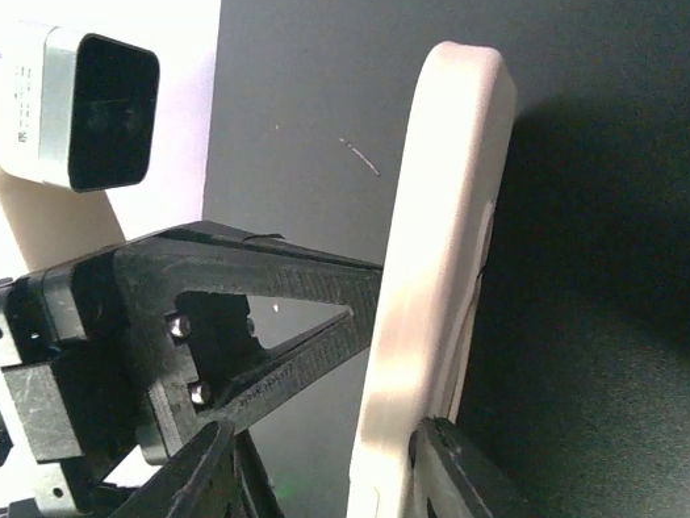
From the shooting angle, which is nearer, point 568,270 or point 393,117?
point 568,270

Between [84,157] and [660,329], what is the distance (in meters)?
0.149

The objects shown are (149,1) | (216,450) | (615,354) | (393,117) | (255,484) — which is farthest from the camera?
(149,1)

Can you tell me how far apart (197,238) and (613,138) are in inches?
4.67

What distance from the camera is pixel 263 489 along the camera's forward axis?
337 millimetres

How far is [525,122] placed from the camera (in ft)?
0.467

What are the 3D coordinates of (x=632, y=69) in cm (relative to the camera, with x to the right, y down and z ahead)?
(6.2, -4.1, 11.5)

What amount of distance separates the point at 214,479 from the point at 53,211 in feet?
0.400

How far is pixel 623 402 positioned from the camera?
0.115m

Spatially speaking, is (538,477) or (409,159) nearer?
(409,159)

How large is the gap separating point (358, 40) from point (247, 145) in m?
0.177

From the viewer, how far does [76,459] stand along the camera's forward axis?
0.428ft

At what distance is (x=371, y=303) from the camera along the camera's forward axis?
0.480 feet

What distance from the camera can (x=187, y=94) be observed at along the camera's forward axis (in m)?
0.549

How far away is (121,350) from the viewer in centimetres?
14.5

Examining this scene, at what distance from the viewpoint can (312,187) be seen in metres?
0.274

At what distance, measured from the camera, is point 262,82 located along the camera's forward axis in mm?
354

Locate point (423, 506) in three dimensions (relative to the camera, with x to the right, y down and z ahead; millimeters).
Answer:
(14, 45, 93)

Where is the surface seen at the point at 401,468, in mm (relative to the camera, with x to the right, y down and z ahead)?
(11, 41, 100)

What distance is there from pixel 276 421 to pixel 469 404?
0.190 meters

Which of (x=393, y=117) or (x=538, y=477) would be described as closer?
(x=538, y=477)

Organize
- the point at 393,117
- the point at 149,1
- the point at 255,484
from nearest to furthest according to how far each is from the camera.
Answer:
1. the point at 393,117
2. the point at 255,484
3. the point at 149,1

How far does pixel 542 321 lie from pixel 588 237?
2.5 cm
